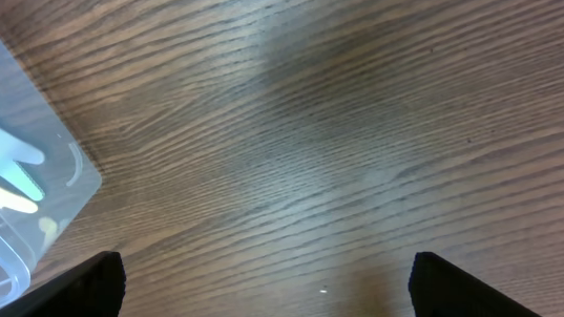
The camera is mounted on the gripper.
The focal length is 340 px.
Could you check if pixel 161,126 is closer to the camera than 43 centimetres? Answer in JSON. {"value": true}
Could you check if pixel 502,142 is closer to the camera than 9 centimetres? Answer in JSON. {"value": false}
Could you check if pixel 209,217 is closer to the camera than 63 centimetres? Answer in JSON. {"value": true}
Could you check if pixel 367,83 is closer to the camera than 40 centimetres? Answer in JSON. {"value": true}
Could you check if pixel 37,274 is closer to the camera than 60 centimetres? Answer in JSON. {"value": true}
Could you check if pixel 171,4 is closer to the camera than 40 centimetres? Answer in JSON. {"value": true}
